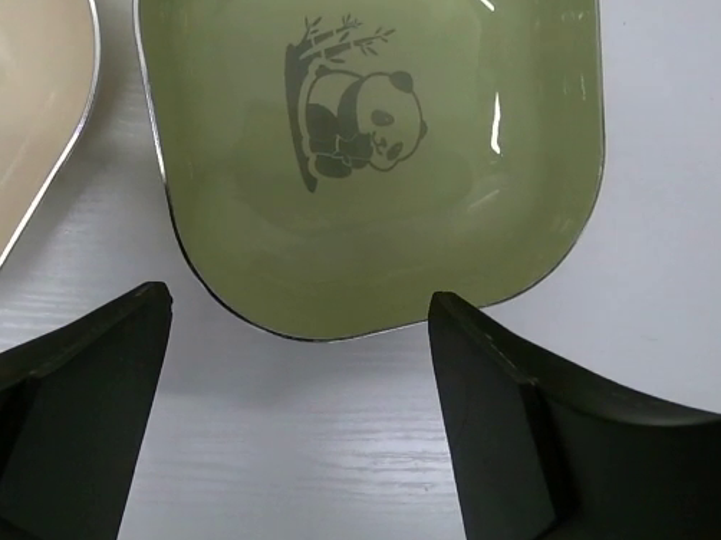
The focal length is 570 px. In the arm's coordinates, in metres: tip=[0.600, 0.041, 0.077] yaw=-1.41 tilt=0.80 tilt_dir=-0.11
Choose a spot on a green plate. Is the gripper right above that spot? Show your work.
Green plate: at (371, 56)
Spot straight below the gripper: (267, 269)
Gap right in the image: about 0.037 m
Gap up in the image: about 0.073 m
Image right, in the arm's axes = (cos(yaw), sin(yaw)) = (cos(-1.41), sin(-1.41)) = (0.160, -0.987)
Image up, in the arm's axes = (-sin(yaw), cos(yaw)) = (0.987, 0.160)
Move = gap right * image right + gap up * image up = 0.037 * (0.160, -0.987) + 0.073 * (0.987, 0.160) = (0.078, -0.025) m
Goal = tip + move = (0.600, 0.041) + (0.078, -0.025) = (0.678, 0.016) m
Distance to move = sqrt(0.078^2 + (-0.025)^2) = 0.082 m
Lined up (within 0.02 m)? 0.082 >= 0.02, so no
